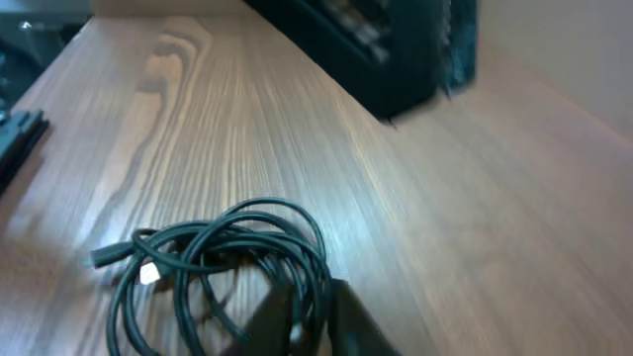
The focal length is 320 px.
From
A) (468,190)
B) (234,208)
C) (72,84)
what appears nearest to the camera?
(234,208)

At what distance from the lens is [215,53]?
0.550 metres

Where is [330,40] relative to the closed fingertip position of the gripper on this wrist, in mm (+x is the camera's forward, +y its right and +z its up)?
(-20, 4, 67)

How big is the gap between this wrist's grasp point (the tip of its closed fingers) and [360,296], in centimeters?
16.4

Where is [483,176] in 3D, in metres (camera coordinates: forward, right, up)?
(0.352, 0.187, 0.001)

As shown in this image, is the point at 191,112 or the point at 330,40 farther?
the point at 191,112

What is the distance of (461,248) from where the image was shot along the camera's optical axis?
0.281 m

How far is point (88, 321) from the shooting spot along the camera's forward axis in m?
0.222

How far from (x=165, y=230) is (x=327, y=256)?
130mm

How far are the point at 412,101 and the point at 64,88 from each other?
537 millimetres

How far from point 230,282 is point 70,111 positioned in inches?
13.25

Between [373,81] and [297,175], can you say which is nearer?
[373,81]

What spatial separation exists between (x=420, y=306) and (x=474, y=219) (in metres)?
0.114

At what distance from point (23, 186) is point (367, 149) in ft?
1.164

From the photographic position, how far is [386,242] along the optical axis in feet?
0.923

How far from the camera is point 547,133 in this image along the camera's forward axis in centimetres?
42.1

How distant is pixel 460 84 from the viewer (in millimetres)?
151

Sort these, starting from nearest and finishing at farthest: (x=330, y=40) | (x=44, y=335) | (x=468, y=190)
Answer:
(x=330, y=40), (x=44, y=335), (x=468, y=190)

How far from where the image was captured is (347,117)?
1.393 feet

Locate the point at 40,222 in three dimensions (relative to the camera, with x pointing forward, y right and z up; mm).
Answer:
(280, -241, -40)

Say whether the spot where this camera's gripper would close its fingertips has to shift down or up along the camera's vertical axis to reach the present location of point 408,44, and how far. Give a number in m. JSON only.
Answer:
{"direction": "up", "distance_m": 0.063}

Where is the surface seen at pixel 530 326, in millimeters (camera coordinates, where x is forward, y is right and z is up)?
(234, 160, -110)

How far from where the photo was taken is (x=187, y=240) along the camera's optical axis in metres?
0.249

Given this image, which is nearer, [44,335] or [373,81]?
[373,81]

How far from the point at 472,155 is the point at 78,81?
0.547m

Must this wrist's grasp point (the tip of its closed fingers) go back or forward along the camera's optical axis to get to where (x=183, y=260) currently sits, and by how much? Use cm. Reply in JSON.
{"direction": "forward", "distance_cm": 12.7}

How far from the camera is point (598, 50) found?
1.492 ft
